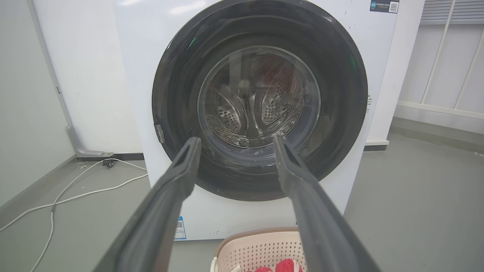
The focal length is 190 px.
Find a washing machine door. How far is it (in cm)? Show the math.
Pixel: (340, 95)
Endpoints: (152, 100), (366, 100)
Size in pixels = 366 - 152 = 214 px
Actual size: about 47.8 cm
Distance = focal length * actual size / size in pixels = 190 * 47.8 / 214 = 42.4 cm
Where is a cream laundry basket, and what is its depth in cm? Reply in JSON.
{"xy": [261, 242], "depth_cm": 53.5}
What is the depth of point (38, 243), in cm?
63.5
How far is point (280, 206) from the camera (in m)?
0.581
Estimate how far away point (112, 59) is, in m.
0.920
